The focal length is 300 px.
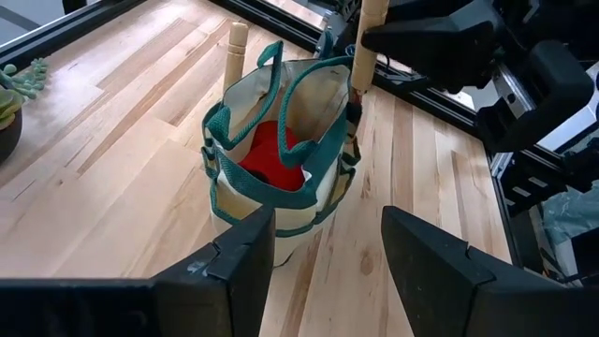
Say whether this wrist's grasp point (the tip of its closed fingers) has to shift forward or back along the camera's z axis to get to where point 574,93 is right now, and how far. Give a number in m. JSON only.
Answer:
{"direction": "forward", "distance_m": 0.048}

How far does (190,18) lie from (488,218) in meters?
0.633

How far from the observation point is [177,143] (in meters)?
0.377

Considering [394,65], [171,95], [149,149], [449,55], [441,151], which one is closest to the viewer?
[449,55]

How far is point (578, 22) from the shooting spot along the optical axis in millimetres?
204

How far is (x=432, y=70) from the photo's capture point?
8.63 inches

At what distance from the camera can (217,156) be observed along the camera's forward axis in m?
0.231

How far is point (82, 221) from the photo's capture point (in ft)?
0.932

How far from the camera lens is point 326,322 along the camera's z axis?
1.033 ft

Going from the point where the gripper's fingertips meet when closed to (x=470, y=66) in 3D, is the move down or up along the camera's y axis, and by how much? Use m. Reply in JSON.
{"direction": "up", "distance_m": 0.089}

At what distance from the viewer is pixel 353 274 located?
36.0 centimetres

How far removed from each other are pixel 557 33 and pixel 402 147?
13.76 inches

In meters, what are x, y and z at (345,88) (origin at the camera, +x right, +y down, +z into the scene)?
(0.050, -0.093, 0.342)

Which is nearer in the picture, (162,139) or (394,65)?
(162,139)

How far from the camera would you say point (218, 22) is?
0.566m

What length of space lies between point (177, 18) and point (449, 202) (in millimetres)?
566

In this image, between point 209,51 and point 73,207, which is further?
point 209,51

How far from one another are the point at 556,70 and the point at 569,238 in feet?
7.907

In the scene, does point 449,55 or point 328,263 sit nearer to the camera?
point 449,55

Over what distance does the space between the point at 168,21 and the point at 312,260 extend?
46.0 cm

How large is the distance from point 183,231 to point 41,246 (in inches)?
4.59

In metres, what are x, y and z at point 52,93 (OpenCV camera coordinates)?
(-0.291, -0.091, 0.351)

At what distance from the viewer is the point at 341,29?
26.04 inches

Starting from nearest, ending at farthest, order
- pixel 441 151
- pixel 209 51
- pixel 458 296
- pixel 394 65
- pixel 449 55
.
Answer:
pixel 458 296 < pixel 449 55 < pixel 209 51 < pixel 441 151 < pixel 394 65

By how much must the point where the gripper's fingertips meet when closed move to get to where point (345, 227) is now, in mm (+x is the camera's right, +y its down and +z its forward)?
(48, 56, 288)

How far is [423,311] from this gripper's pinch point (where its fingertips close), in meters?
0.042

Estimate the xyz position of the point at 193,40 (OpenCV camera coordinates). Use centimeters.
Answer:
(-18.2, -21.9, 50.8)
